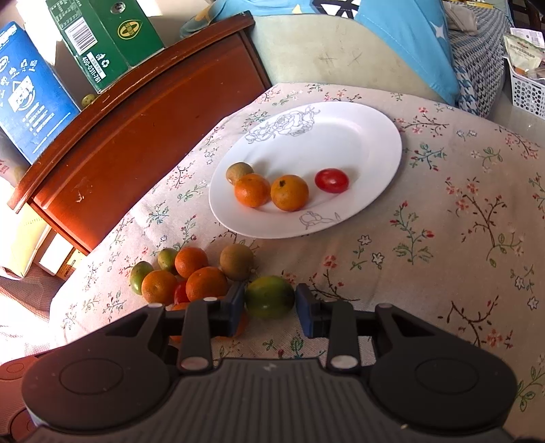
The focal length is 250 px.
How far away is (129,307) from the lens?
0.23 m

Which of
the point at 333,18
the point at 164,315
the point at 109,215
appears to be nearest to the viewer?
the point at 164,315

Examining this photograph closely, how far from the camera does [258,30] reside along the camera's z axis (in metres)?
0.34

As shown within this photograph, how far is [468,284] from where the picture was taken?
12.2 cm

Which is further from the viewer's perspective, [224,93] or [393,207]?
[224,93]

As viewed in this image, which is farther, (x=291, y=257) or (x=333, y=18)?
(x=333, y=18)

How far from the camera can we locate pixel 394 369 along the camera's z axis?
0.05 meters

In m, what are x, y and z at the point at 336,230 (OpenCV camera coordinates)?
(0.052, 0.001, 0.190)

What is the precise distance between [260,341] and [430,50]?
1.061ft

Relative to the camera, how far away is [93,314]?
0.25 meters

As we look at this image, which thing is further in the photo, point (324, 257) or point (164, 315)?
point (324, 257)

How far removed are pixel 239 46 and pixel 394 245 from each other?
399 millimetres

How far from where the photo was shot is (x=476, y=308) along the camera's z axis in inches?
4.41

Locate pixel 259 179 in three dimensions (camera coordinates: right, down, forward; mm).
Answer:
(-8, -44, 224)

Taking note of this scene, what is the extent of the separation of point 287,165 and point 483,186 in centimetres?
19.1

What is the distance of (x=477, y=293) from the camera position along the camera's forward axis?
0.12 m

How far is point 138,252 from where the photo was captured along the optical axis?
282 millimetres

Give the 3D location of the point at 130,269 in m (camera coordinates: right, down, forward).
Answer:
(-0.166, 0.048, 0.270)

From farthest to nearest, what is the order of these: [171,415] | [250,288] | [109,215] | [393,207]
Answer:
[109,215] → [393,207] → [250,288] → [171,415]

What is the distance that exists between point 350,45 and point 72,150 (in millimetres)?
403

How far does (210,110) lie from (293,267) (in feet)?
1.05

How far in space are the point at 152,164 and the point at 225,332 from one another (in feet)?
1.14

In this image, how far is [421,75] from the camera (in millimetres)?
209
